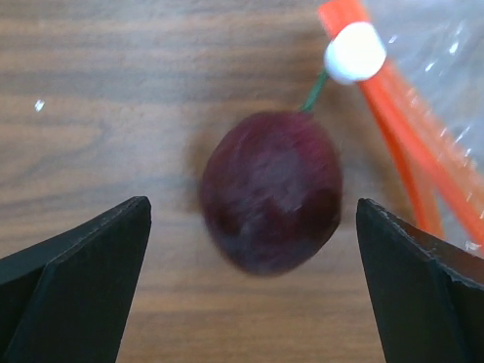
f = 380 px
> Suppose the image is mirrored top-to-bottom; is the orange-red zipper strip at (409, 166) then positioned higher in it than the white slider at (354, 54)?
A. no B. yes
B.
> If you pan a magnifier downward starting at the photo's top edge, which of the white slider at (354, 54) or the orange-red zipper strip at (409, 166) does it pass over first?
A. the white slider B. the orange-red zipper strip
A.
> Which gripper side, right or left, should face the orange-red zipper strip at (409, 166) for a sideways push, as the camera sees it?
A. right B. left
A.
